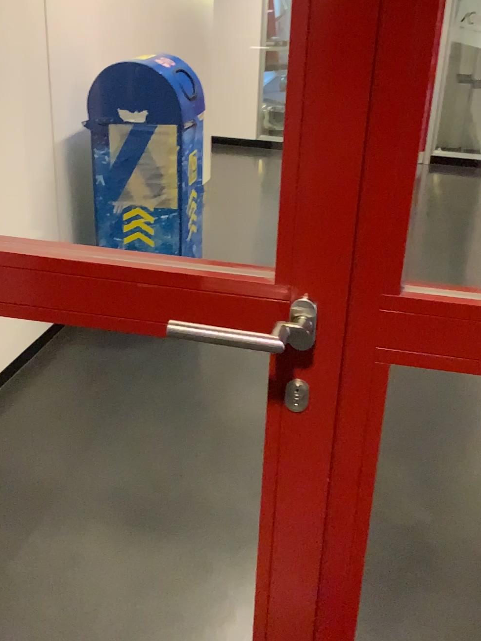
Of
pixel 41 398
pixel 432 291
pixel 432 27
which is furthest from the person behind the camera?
pixel 41 398

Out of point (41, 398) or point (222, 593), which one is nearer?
point (222, 593)

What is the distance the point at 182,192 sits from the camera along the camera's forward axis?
3.16m

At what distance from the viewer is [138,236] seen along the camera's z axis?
322 centimetres

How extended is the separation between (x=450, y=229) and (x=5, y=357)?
1595 millimetres

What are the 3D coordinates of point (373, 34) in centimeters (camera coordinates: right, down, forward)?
(14, -30, 82)

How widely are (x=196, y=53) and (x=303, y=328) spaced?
14.1 feet

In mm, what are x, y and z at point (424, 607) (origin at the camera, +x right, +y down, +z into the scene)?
(463, 724, 1946)

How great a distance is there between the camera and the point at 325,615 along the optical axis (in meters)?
1.14

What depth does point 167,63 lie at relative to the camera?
317cm

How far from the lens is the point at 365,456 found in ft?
3.37

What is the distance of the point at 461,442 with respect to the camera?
8.69ft

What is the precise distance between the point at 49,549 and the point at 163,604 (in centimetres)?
37

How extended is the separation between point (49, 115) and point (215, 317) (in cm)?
227

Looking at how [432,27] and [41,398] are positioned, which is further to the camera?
[41,398]

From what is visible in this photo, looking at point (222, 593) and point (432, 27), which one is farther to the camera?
point (222, 593)

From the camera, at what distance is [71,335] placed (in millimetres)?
3316

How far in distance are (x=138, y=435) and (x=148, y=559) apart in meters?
0.62

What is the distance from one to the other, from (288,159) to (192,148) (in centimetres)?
229

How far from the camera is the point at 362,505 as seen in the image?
3.50 ft

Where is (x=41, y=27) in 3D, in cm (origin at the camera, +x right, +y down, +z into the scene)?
(-71, -105, 285)

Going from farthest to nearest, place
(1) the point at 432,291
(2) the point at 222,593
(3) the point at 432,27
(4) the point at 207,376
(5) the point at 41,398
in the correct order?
(4) the point at 207,376, (5) the point at 41,398, (2) the point at 222,593, (1) the point at 432,291, (3) the point at 432,27

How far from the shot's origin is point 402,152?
85 centimetres
